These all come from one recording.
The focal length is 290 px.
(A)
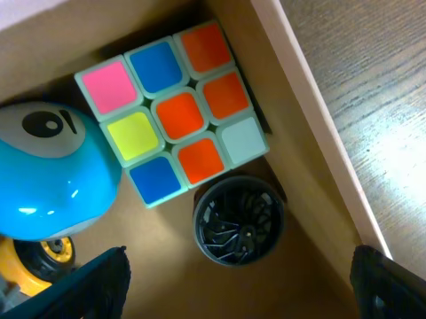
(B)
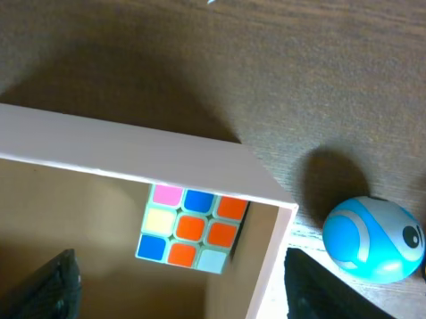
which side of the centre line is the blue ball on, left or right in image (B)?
right
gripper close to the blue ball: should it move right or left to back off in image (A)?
right
